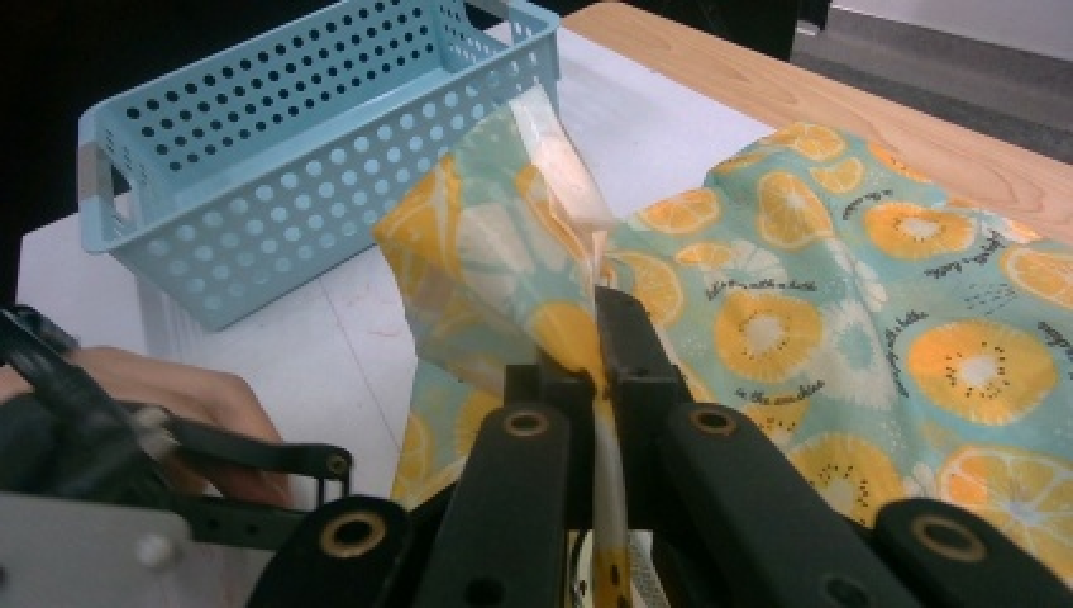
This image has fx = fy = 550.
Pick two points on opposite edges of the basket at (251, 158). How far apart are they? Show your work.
Physical size ≈ 28.2 cm
Opposite edges: (84, 247), (556, 49)
Size in the image = √((556 - 84)² + (247 - 49)²) = 512 px
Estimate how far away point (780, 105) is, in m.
0.410
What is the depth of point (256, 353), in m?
0.319
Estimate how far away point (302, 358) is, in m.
0.310
